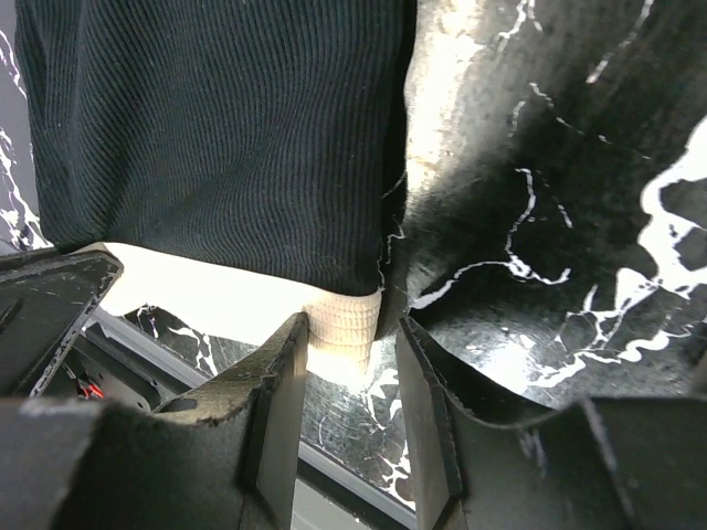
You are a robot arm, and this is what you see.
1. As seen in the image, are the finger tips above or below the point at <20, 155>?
Below.
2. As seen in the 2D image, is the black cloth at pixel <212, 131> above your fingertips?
Yep.
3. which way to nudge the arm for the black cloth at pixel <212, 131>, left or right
Left.
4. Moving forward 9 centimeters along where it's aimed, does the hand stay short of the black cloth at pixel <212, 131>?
Nope.
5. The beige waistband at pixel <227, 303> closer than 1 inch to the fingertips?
Nope.
